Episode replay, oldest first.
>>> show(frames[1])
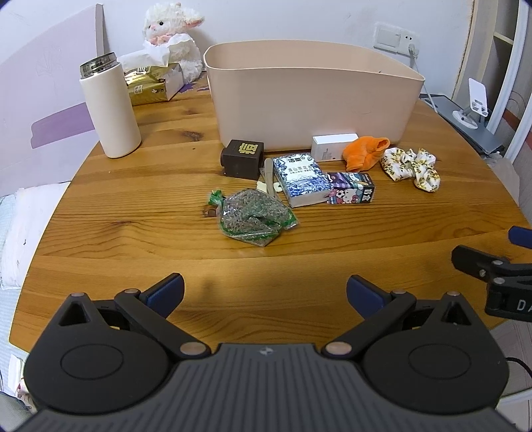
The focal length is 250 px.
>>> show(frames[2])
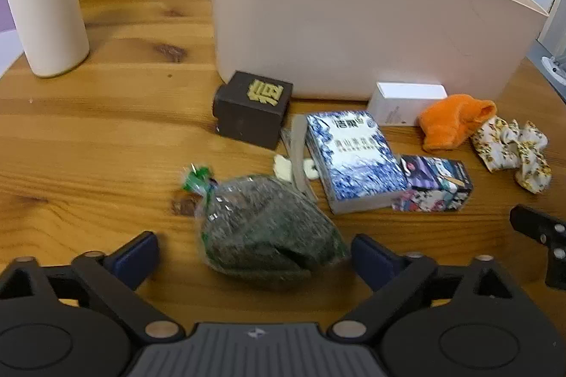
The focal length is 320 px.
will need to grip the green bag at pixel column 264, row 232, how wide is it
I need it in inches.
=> 1.9
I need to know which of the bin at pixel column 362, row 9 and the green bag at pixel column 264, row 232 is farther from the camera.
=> bin
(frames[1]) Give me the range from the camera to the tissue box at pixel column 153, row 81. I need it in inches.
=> 15.9
